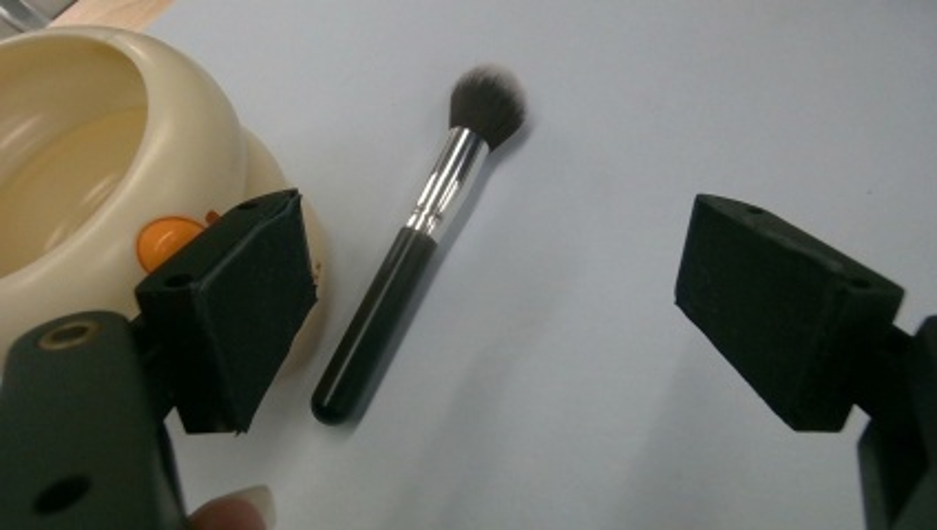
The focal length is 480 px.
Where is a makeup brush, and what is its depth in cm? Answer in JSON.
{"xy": [487, 104], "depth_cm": 20.8}
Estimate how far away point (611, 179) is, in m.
0.211
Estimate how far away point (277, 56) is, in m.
0.264
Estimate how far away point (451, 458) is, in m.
0.173
